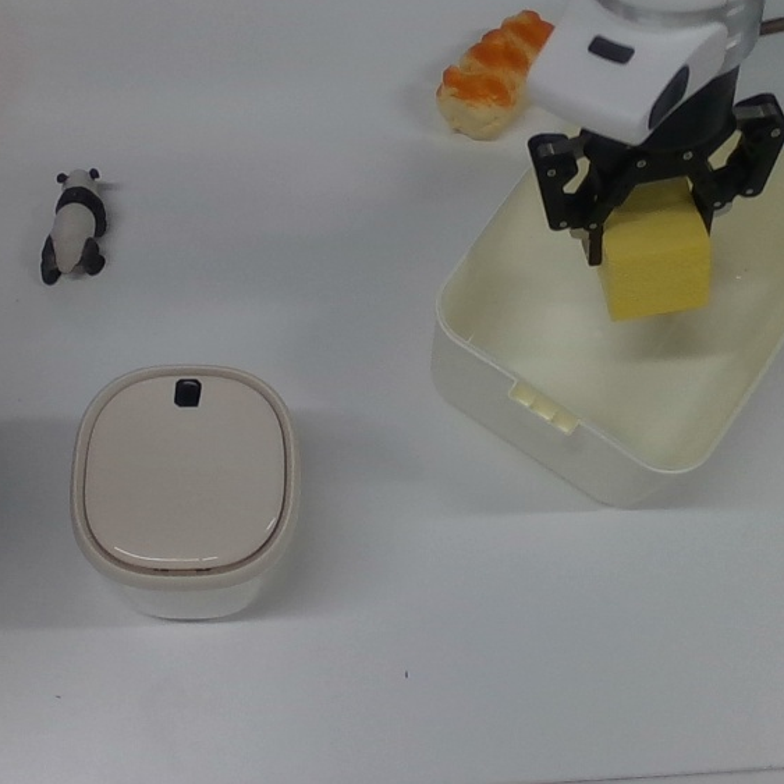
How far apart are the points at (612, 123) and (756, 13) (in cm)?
9.2
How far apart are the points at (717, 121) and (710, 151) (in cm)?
5.0
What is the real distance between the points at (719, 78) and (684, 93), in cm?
4.2
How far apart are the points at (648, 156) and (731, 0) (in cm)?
13.1
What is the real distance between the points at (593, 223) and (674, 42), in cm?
17.5
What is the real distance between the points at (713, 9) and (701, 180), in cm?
15.7
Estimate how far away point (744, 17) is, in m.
0.588
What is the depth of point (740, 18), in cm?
58.5
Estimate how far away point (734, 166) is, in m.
0.736
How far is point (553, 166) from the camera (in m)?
0.696
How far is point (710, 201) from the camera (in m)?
0.734
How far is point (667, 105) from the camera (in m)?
0.592
